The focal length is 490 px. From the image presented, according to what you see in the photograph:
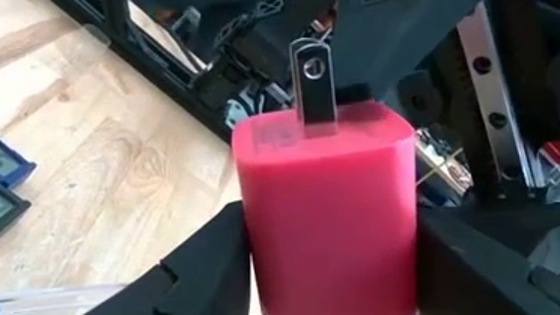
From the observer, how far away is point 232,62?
0.605 m

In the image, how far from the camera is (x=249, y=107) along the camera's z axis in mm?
657

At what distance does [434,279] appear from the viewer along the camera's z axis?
8.8 cm

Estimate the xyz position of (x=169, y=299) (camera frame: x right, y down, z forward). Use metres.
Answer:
(-0.014, 0.018, 0.064)

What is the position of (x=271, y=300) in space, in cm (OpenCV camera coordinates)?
(-0.2, 2.7, 9.3)

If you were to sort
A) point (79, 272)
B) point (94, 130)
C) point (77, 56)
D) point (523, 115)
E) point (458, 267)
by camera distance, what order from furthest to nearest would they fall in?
point (77, 56), point (94, 130), point (79, 272), point (523, 115), point (458, 267)

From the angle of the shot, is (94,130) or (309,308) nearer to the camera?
(309,308)

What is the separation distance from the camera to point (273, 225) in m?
0.088

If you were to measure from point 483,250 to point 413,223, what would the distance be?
1.5cm

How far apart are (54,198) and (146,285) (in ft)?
1.078

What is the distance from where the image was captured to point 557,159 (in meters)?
0.184

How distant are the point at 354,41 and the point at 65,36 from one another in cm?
50.5

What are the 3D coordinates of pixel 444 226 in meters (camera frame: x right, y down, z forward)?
(0.031, 0.013, 0.091)

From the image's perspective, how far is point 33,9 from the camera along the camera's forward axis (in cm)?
51.9

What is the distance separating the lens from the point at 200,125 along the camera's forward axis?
61.9 centimetres

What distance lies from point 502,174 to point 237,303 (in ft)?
0.418

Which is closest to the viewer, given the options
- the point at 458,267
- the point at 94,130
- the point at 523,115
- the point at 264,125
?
the point at 458,267

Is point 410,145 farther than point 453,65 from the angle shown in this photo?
No

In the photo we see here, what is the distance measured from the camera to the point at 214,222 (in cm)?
9.5

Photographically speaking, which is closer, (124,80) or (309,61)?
(309,61)

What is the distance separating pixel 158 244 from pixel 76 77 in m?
0.203

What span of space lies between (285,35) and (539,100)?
1.435 ft

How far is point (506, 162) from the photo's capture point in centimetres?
17.1
